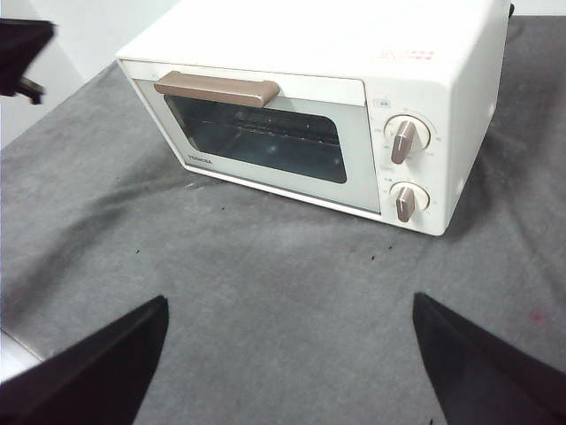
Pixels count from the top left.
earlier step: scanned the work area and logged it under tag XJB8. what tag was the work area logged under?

the work area was logged under tag XJB8.

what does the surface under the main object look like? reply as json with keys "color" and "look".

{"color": "dark grey", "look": "flat with small specks"}

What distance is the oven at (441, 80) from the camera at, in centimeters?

27

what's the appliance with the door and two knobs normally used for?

toasting or baking food

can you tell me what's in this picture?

a white toaster oven with a brown handle and two knobs sits on a dark grey surface, with dark gripper fingers at the bottom edge.

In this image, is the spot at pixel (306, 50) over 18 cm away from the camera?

yes

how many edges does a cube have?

twelve edges

